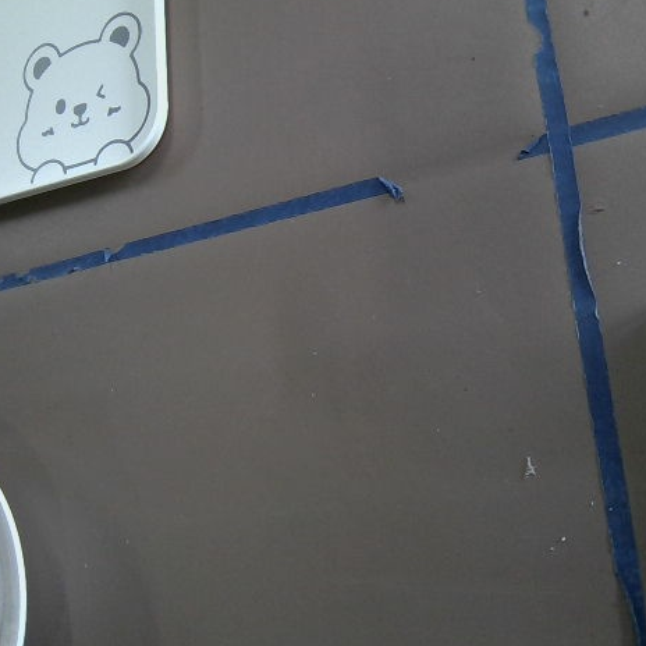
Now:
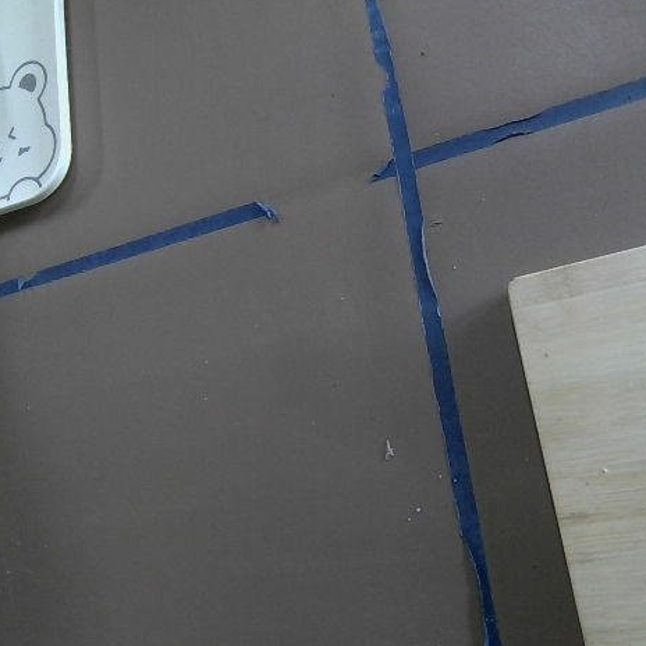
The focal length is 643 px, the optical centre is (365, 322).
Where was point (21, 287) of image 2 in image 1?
[108, 260]
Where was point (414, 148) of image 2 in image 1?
[572, 122]
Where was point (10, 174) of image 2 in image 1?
[98, 136]
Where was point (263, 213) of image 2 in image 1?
[387, 190]
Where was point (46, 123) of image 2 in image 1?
[139, 81]
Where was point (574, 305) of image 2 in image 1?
out of view
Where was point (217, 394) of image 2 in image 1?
[327, 391]
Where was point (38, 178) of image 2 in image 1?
[129, 142]
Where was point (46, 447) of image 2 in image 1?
[131, 435]
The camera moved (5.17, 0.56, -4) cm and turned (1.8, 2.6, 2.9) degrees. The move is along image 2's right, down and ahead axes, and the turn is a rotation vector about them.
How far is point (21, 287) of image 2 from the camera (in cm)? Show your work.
In image 1: (108, 260)
Lens distortion: small
Without the rotation = (108, 260) rotated by (-1.8, -2.6, -2.9) degrees = (72, 293)
Disparity in x = 72 - 21 = 51 px
Pixels from centre = 72 - 365 = -293 px
Depth = (focal length * move right - pixels from centre * move ahead) / disparity = (643 * 5.17 - (-293) * (-4)) / 51 = (3324.31 - 1172) / 51 = 2152.31 / 51 = 42.2 cm
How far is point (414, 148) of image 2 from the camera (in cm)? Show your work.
In image 1: (572, 122)
Lens distortion: small
Without the rotation = (572, 122) rotated by (-1.8, -2.6, -2.9) degrees = (529, 137)
Disparity in x = 529 - 414 = 115 px
Pixels from centre = 529 - 365 = 164 px
Depth = (focal length * move right - pixels from centre * move ahead) / disparity = (643 * 5.17 - 164 * (-4)) / 115 = (3324.31 - (-656)) / 115 = 3980.31 / 115 = 34.6 cm
